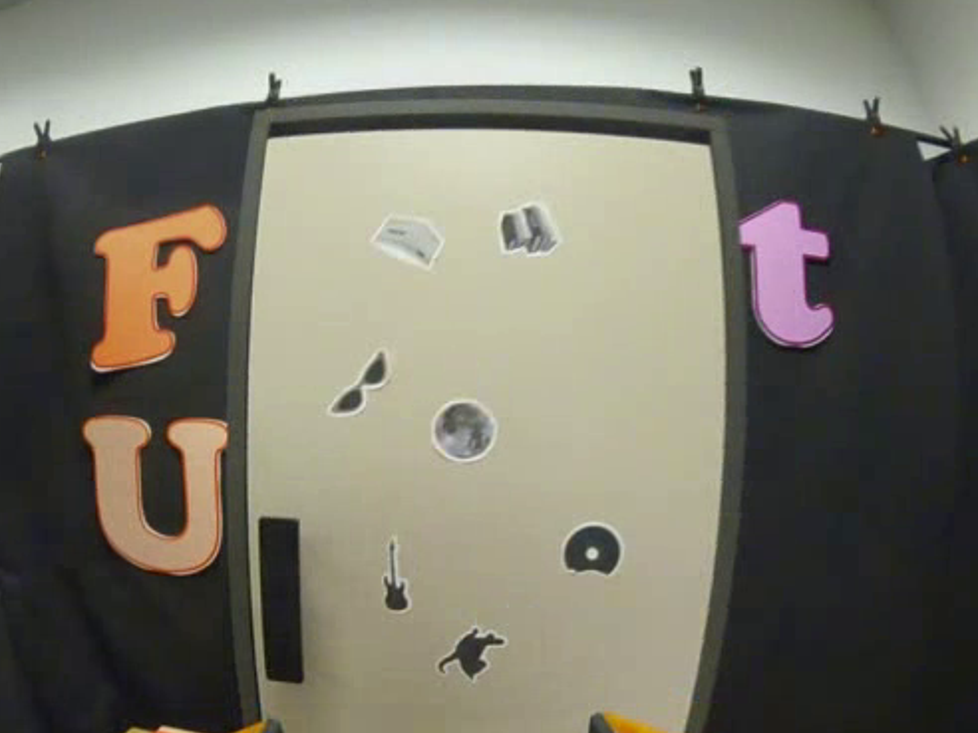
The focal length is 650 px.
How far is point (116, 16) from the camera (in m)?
1.06
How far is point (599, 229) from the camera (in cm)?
39.9
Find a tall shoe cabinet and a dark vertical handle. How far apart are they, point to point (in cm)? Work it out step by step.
Tall shoe cabinet: pixel (491, 511), depth ≈ 42.3 cm
Dark vertical handle: pixel (281, 598), depth ≈ 43.0 cm
Offset across the image ≈ 15.9 cm
Depth offset = 43.0 - 42.3 = 0.7 cm
Straight-line distance = sqrt(offset across the image^2 + depth offset^2) = sqrt(15.9^2 + 0.7^2) = 15.9 cm
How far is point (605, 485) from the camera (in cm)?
41.4
